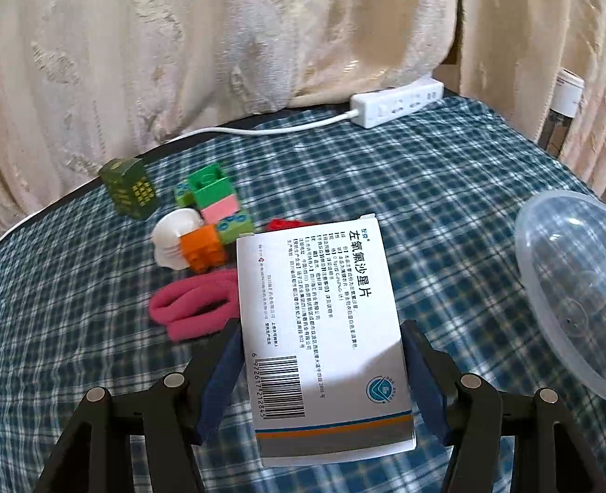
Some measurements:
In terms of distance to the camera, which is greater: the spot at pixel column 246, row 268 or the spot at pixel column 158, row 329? the spot at pixel column 158, row 329
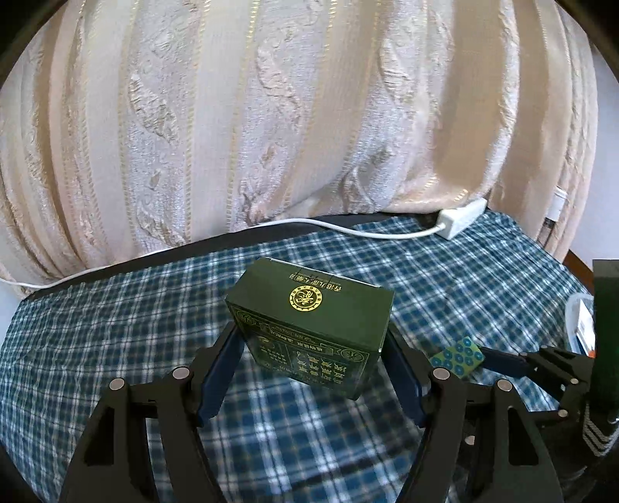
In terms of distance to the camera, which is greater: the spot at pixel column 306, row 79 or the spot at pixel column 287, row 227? the spot at pixel column 287, row 227
